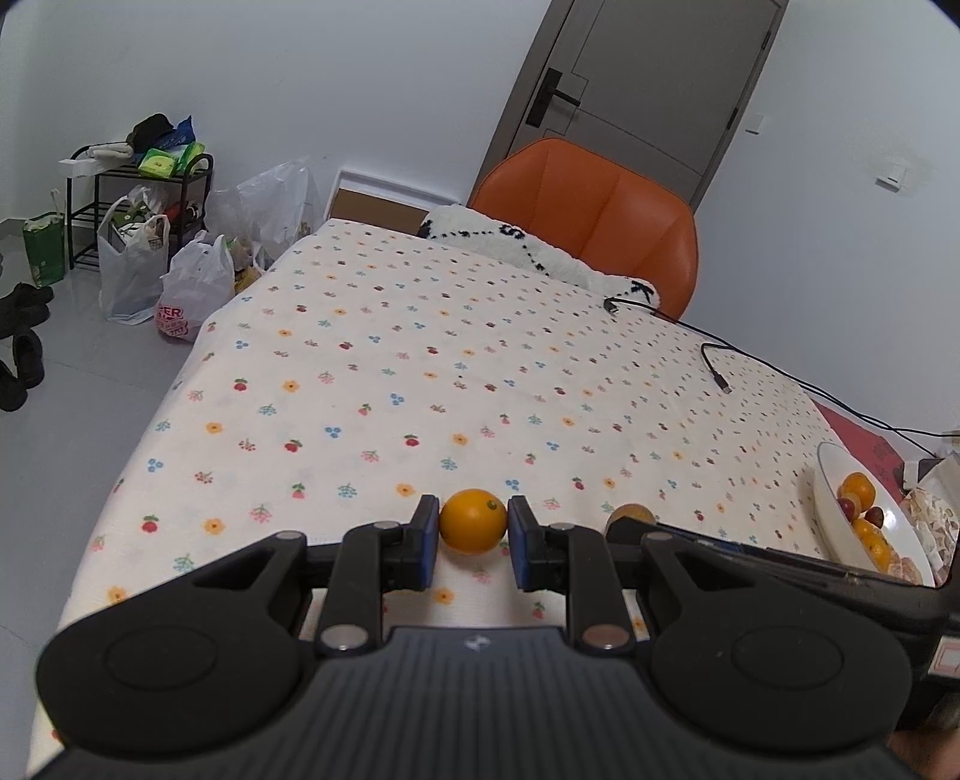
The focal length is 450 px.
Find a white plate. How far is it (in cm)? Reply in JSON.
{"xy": [834, 461], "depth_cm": 33.5}
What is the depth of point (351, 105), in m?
1.274
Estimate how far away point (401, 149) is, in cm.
140.3
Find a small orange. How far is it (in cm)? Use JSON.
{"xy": [471, 515], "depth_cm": 14.5}
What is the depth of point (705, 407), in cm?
37.5
